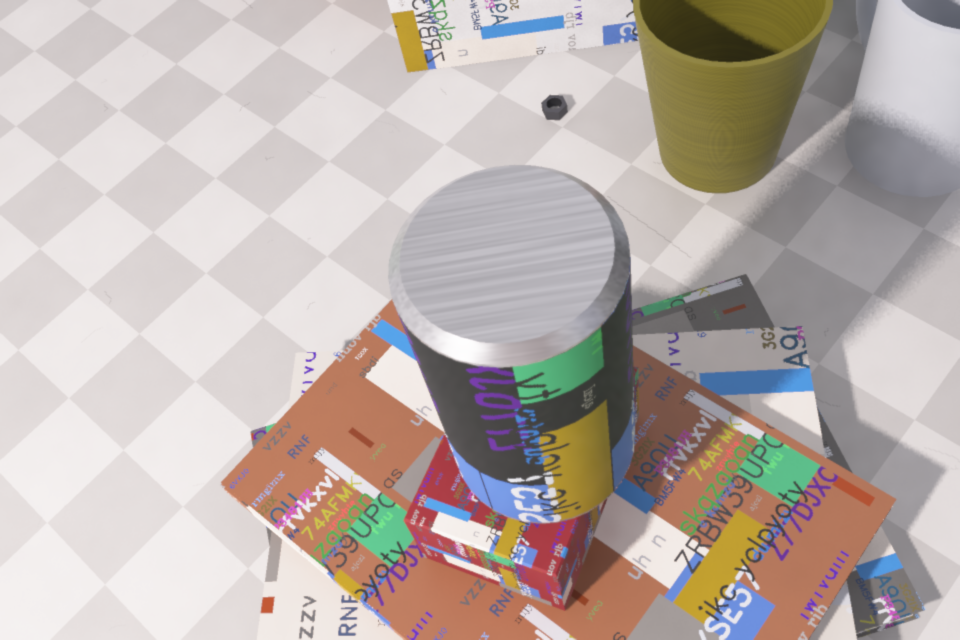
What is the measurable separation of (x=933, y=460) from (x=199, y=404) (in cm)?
34.0

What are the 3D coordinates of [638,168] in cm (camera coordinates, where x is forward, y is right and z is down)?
(53.5, 8.5, -8.1)

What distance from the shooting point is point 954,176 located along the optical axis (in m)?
0.489

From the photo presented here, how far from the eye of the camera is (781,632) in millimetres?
365

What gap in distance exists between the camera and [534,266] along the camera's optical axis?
264 mm

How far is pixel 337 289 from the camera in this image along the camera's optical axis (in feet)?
1.710

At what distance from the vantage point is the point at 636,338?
1.479 feet

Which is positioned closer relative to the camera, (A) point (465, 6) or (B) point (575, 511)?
(B) point (575, 511)

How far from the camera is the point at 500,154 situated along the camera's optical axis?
55.4 cm

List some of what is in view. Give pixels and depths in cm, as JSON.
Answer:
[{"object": "nut", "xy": [552, 103], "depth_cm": 56.5}, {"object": "cup", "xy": [725, 102], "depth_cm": 44.9}]

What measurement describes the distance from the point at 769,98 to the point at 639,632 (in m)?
0.240

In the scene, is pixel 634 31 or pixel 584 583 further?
pixel 634 31

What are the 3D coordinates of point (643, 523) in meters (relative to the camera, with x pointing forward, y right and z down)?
(0.394, 0.064, 0.080)

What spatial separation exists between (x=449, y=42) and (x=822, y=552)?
1.151 ft

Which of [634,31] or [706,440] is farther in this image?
[634,31]

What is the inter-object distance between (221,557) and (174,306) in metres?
0.146

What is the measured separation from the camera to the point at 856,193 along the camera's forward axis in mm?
507

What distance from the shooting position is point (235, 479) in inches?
16.89
